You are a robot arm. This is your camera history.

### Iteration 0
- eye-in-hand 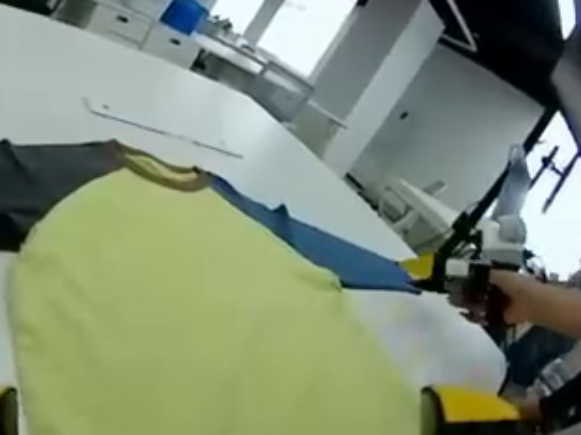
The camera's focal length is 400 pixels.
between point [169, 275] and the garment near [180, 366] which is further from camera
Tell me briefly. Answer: Point [169, 275], I'd say.
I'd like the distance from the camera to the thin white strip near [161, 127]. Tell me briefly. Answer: Its depth is about 57.0cm.
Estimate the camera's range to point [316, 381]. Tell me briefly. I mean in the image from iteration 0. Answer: Looks like 30.3cm.
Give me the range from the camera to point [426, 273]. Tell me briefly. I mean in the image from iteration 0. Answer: Looks like 56.5cm.

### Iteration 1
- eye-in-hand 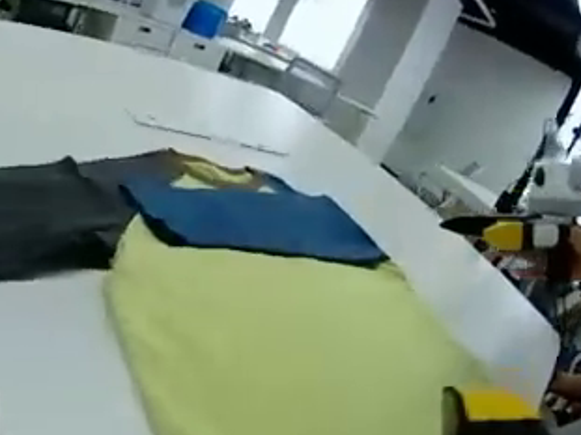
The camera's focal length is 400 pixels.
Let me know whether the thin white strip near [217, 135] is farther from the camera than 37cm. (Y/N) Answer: Y

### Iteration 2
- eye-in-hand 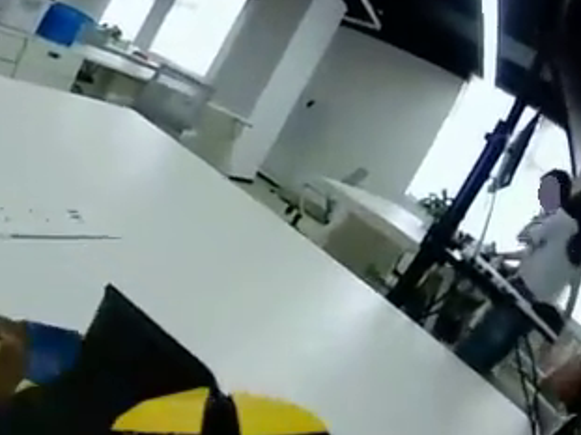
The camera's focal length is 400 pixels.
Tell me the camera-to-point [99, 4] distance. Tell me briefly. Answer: Point [99, 4] sits about 555.5cm away.
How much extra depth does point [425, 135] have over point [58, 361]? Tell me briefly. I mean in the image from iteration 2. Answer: Close to 460.1cm.
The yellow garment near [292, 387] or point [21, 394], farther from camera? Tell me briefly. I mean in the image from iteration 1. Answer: The yellow garment near [292, 387] is farther.
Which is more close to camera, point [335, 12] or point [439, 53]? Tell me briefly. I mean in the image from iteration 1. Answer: Point [439, 53] is closest.
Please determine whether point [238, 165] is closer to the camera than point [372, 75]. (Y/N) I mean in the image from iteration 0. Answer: Y
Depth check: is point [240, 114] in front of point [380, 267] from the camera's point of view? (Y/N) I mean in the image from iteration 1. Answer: N
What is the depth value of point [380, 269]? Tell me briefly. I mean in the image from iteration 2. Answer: I'd say 247.1cm.
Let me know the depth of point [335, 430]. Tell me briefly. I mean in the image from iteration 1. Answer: Roughly 22.6cm from the viewpoint.
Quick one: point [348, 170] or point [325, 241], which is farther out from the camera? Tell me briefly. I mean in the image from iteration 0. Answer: Probably point [348, 170].
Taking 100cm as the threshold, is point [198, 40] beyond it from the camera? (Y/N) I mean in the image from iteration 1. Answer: Y
